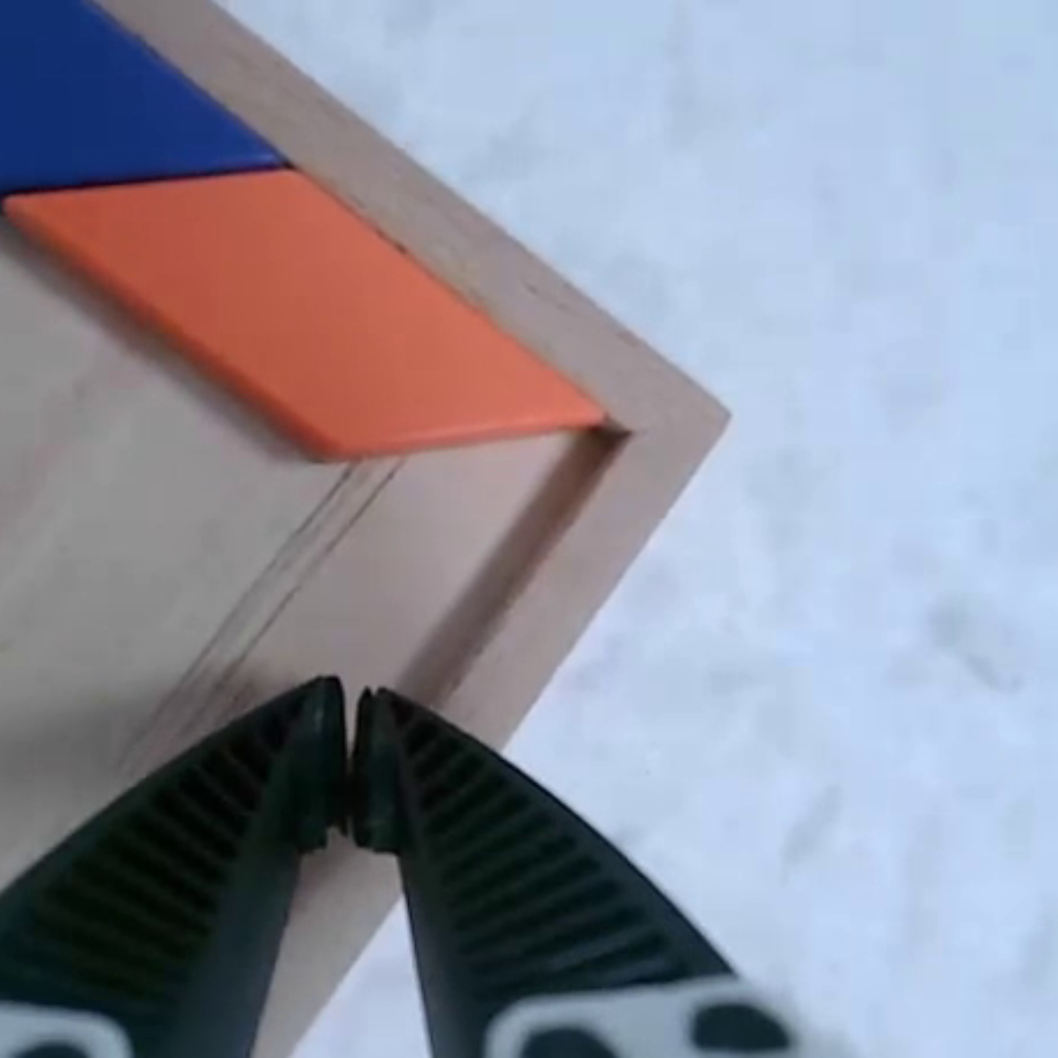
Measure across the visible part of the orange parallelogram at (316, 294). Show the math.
Physical size ≈ 2.6 cm
Endpoints: (238, 397), (369, 226)
Size in pixels = √((369 - 238)² + (397 - 226)²) = 215 px
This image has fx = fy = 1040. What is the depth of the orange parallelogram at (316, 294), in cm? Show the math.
Distance = focal length · physical size / size in pixels = 1040 · 2.6 / 215 = 12.6 cm
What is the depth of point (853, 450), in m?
0.14
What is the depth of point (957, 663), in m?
0.14
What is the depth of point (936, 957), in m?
0.14
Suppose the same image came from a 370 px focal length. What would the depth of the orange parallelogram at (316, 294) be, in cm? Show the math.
Distance = focal length · physical size / size in pixels = 370 · 2.6 / 215 = 4.5 cm
